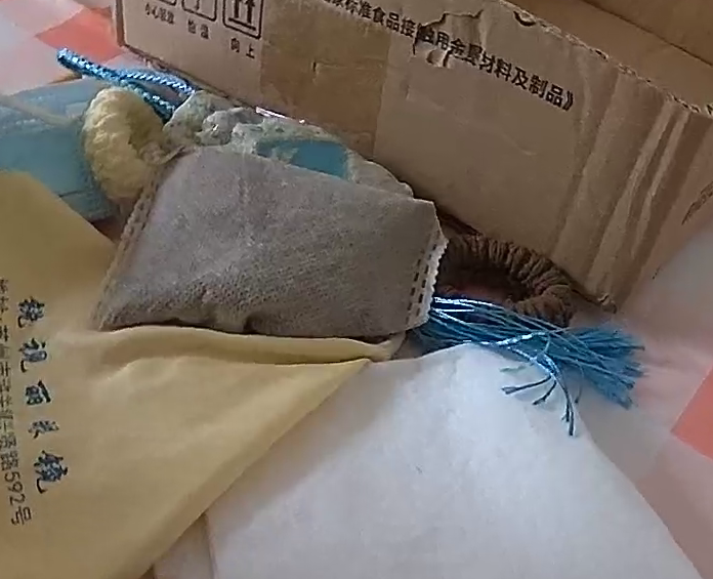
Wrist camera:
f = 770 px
What distance is point column 192, row 502 from the camera at?
[A] 332 mm
[B] 157 mm
[B] 157 mm

Estimate depth: the blue tassel seen at column 544, row 346.
[A] 199 mm
[B] 350 mm
[A] 199 mm

what depth is the folded white cloth seen at column 452, row 553 at
[A] 151 mm
[B] 235 mm
[A] 151 mm

How much distance separates the camera from point column 531, row 290?
[A] 690 mm
[B] 387 mm
[C] 122 mm
[D] 217 mm
[D] 217 mm

